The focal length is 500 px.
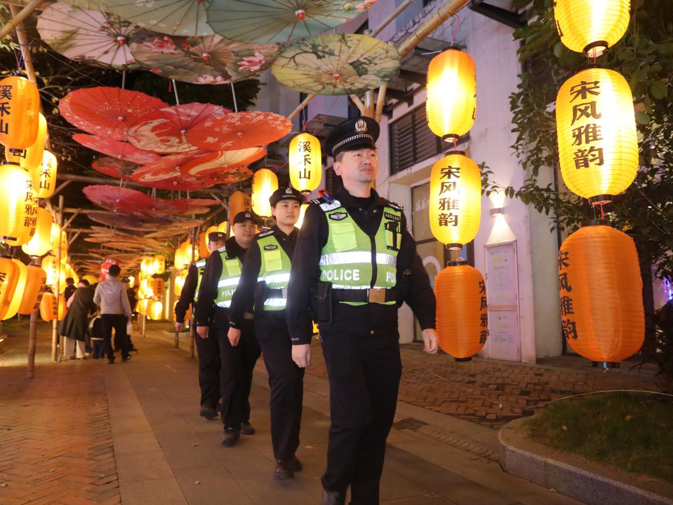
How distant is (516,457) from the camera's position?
4.22 metres

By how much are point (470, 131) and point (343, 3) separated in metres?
7.25

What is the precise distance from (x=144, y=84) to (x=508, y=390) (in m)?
15.4

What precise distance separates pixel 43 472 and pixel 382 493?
2815 mm

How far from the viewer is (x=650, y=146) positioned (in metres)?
5.21

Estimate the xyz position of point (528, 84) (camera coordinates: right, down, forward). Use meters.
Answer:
(2.21, -1.93, 5.88)

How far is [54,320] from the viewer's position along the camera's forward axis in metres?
12.0

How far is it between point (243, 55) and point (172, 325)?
2472cm

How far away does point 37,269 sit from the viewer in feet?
29.3

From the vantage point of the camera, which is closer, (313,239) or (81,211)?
(313,239)

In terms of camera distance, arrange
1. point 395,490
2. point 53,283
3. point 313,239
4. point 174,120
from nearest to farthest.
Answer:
point 313,239
point 395,490
point 174,120
point 53,283

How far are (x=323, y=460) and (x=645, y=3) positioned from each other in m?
5.08

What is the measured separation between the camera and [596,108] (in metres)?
3.89

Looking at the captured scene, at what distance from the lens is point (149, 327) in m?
29.0

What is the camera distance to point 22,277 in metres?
8.33

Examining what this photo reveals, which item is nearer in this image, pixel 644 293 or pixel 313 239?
pixel 313 239

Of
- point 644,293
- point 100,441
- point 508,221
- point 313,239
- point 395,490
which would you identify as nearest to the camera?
point 313,239

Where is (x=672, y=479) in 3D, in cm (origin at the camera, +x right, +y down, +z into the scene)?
(222, 150, 340)

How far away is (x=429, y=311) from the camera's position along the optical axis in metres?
3.25

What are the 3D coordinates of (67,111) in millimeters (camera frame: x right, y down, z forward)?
(-3926, -2056, 7234)

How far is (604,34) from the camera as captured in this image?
3897 millimetres

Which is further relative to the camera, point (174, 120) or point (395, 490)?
point (174, 120)

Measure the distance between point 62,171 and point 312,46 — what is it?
562 inches
